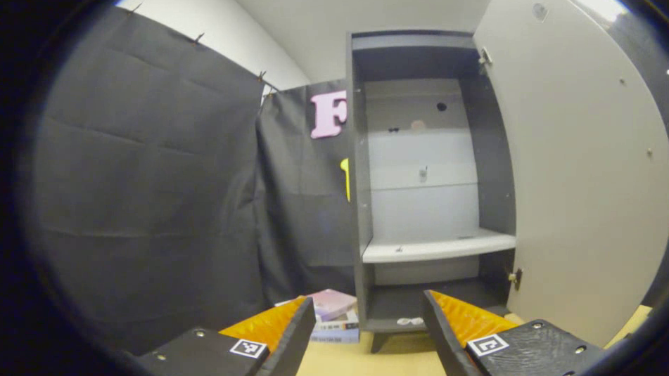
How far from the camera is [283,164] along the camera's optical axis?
1.25m

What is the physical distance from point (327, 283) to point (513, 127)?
1.09m

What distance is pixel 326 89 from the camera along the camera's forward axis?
4.565ft

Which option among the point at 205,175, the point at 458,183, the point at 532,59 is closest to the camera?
the point at 532,59

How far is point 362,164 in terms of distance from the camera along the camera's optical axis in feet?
1.93

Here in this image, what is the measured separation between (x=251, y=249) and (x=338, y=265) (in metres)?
0.47

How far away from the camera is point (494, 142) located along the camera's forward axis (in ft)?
1.63

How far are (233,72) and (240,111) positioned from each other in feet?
1.09

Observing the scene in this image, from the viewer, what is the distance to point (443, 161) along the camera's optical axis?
711 mm

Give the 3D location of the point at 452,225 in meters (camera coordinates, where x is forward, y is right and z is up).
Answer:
(0.679, 0.397, -0.149)

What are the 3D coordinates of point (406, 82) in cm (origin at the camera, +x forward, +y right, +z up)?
(77.8, 28.1, 48.3)

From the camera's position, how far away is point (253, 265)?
1.10 meters

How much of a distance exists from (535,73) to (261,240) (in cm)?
134.8

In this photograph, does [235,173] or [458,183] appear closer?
[458,183]

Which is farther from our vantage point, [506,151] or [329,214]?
[329,214]

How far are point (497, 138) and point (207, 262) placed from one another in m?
1.21

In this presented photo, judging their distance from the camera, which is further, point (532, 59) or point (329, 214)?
point (329, 214)

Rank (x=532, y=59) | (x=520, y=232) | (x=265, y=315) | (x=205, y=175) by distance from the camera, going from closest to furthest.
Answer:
(x=265, y=315) → (x=532, y=59) → (x=520, y=232) → (x=205, y=175)

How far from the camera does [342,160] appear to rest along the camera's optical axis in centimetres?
119.6

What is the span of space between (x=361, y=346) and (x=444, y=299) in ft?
2.17

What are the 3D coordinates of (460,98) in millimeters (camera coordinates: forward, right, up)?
(715, 484, 399)

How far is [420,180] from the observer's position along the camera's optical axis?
2.374ft

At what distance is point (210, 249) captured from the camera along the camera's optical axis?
898 mm
